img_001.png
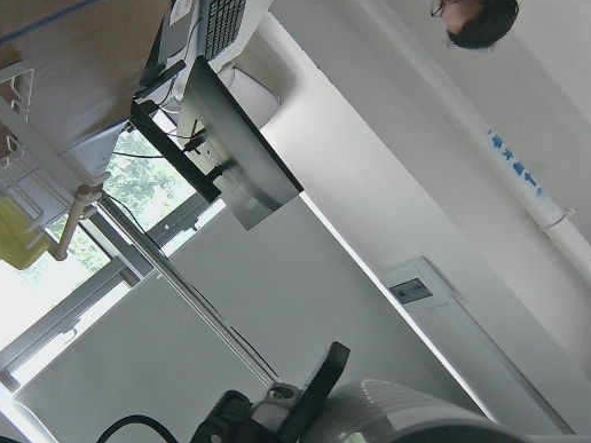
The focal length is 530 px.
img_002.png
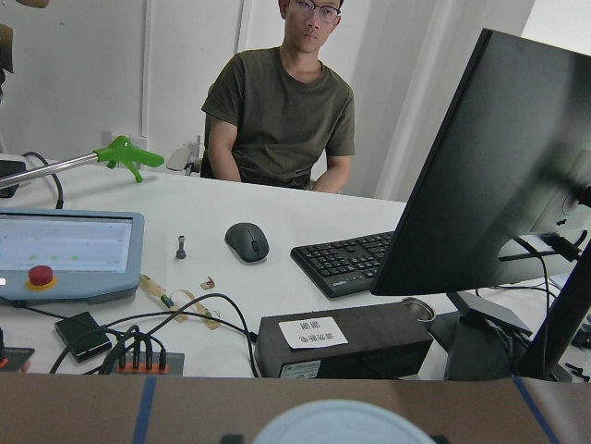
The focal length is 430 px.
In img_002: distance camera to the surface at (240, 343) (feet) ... 2.0
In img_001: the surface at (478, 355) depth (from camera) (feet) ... 9.1
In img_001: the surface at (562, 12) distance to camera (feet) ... 7.6
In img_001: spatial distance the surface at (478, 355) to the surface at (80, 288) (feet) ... 6.7
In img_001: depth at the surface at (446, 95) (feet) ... 7.9
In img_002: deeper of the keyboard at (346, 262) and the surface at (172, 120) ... surface at (172, 120)
